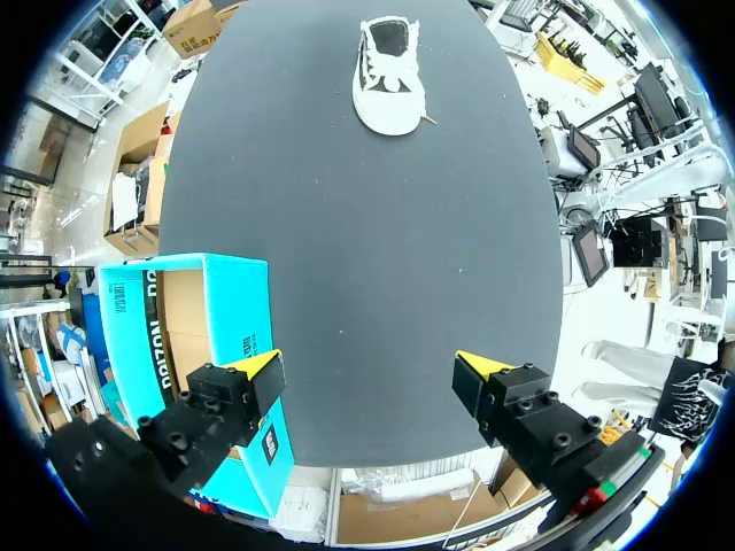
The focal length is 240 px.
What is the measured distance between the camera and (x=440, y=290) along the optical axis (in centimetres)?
31.8

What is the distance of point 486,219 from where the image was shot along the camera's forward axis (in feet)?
1.050

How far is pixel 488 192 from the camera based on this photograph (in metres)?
0.320

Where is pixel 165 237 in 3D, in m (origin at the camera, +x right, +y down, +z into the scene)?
(-0.346, -0.055, 0.301)

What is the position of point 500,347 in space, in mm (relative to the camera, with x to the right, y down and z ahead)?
(201, 120, 323)

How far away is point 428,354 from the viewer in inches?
12.54

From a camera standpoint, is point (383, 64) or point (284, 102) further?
point (284, 102)

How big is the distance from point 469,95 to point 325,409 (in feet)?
1.850

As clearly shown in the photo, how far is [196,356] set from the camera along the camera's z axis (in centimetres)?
30.4

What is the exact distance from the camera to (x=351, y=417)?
1.035 ft

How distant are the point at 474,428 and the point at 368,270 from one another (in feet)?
1.078

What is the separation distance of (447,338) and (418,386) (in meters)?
0.083

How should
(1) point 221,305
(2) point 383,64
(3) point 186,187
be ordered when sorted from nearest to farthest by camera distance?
1. (1) point 221,305
2. (2) point 383,64
3. (3) point 186,187

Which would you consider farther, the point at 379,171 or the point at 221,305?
the point at 379,171

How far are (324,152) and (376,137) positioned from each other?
0.252 feet

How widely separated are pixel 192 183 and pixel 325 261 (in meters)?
0.269

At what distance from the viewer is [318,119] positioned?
1.013 ft

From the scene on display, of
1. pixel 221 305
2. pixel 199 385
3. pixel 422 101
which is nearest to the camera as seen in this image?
pixel 199 385

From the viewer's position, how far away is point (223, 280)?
0.192m

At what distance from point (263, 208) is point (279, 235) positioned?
0.048 m

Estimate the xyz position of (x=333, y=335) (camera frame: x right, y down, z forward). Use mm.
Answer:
(-49, 89, 313)

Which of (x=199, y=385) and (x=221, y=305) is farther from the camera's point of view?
(x=221, y=305)

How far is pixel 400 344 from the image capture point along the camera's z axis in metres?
0.317
